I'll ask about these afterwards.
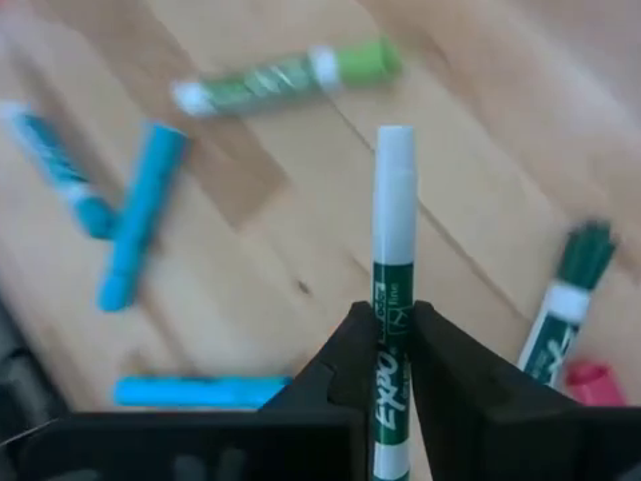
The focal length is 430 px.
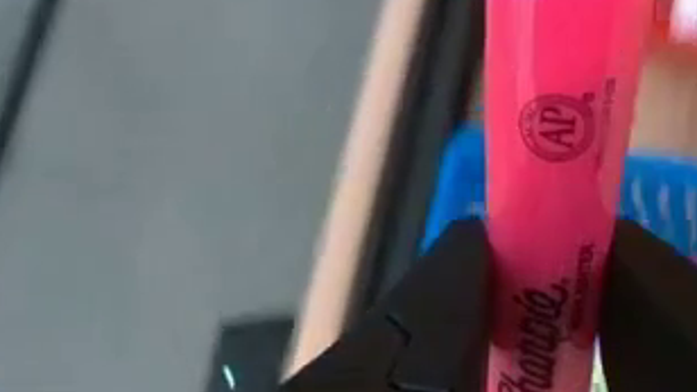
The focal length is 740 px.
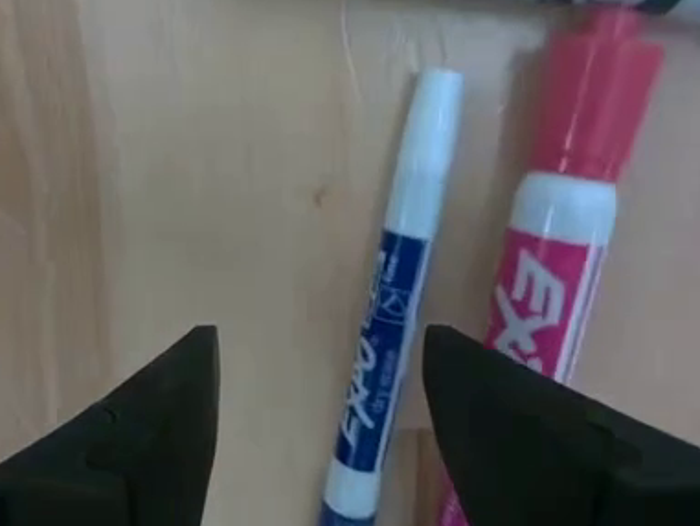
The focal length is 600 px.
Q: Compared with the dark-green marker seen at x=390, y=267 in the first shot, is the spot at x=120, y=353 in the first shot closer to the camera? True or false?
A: False
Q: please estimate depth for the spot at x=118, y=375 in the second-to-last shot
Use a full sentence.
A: The spot at x=118, y=375 in the second-to-last shot lies at roughly 53.9 inches from the camera.
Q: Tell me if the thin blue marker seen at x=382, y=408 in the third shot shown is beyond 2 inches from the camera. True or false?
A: True
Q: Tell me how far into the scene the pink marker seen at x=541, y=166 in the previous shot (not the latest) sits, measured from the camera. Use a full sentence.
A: Looking through the camera, the pink marker seen at x=541, y=166 in the previous shot (not the latest) is about 3.1 inches away.
